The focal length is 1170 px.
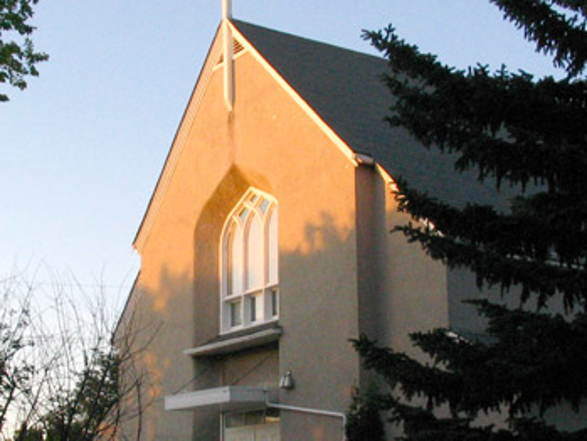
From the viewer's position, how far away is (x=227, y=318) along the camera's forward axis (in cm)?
2301

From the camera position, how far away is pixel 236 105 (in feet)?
74.5

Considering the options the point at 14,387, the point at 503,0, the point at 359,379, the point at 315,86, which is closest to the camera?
the point at 503,0

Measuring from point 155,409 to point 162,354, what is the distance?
1207mm

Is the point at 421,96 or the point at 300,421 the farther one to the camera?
the point at 300,421

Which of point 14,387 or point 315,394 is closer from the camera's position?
point 14,387

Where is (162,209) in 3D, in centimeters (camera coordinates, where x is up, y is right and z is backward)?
(23, -276, -2445)

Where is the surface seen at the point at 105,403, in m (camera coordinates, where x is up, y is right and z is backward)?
(-2.24, -2.31, -14.15)

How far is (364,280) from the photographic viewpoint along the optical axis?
1927 centimetres

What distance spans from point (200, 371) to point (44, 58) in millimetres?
8694

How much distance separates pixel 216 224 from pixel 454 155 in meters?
5.05

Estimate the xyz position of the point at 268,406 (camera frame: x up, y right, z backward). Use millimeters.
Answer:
(-3296, -444, -20590)

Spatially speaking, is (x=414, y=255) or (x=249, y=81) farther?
(x=249, y=81)

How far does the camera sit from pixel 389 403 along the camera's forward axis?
1021 centimetres

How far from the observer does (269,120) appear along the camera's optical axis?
855 inches

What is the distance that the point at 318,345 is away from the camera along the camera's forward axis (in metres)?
19.7

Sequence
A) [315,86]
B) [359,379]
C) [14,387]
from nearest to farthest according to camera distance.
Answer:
[14,387] < [359,379] < [315,86]

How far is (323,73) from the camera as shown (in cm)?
2319

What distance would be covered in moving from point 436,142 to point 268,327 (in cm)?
1102

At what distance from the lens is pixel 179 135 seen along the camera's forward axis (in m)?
24.3

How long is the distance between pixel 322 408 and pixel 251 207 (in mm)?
5008

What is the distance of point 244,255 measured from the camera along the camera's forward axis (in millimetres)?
22857

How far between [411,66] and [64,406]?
634 cm
